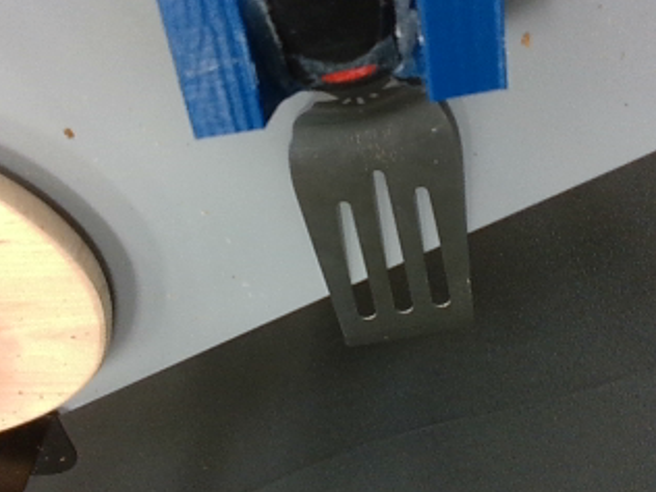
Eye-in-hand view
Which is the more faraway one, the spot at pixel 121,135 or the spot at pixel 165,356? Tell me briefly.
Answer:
The spot at pixel 165,356, by depth.
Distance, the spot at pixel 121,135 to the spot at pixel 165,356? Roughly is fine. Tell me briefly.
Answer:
Around 8 cm, point to point.
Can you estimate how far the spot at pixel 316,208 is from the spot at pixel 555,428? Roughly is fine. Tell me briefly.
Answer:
It comes to 19 cm.
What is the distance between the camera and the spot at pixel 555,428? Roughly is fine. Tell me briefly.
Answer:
29 cm.
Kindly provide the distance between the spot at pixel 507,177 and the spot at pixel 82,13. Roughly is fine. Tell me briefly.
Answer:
Straight line: 11 cm.
